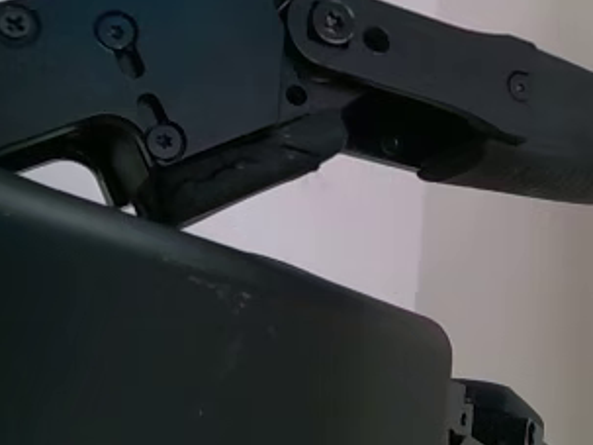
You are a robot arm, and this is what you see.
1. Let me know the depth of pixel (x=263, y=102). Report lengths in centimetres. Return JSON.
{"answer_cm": 8.4}
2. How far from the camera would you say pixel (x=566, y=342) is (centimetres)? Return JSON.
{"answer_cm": 61.3}
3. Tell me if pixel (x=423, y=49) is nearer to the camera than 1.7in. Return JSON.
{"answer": false}
